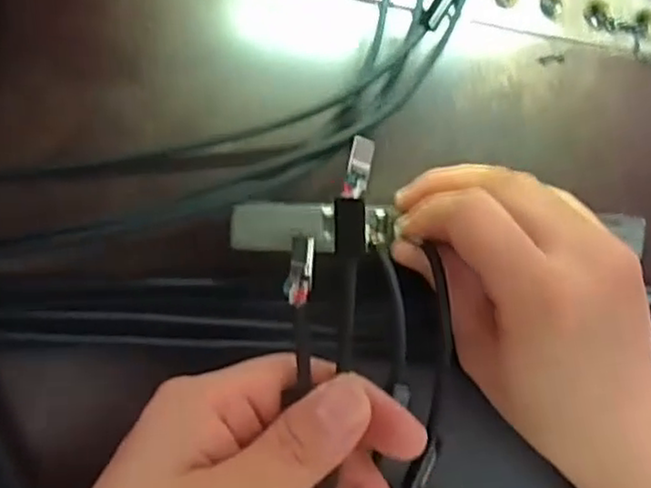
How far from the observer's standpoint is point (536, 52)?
315 millimetres

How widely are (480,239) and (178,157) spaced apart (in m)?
0.128

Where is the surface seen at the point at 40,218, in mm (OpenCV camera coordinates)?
(-112, -10, 272)

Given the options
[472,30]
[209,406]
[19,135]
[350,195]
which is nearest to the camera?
[209,406]

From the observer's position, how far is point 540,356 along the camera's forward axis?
0.233 m

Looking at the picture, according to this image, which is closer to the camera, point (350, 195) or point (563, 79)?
point (350, 195)

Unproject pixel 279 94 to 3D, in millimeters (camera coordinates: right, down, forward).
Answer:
(-19, -63, 289)

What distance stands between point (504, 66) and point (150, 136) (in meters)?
0.159

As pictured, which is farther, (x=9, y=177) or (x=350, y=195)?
(x=9, y=177)

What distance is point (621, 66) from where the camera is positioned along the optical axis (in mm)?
323

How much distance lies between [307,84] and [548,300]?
5.29 inches

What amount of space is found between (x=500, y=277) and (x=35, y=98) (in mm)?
188

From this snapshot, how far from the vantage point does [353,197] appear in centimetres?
21.7

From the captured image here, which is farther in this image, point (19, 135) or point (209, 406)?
point (19, 135)

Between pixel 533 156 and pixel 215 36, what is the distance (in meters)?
0.149

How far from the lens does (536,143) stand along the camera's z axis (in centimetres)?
31.4

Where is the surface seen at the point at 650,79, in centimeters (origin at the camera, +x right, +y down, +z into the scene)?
(15.3, -7.7, 32.7)

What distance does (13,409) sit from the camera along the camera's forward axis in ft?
0.895

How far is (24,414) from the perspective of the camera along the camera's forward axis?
274mm

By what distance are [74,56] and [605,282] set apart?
0.713 feet

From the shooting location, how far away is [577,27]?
320 mm

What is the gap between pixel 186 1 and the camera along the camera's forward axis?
0.931 feet

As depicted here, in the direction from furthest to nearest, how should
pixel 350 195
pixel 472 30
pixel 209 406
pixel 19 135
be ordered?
1. pixel 472 30
2. pixel 19 135
3. pixel 350 195
4. pixel 209 406
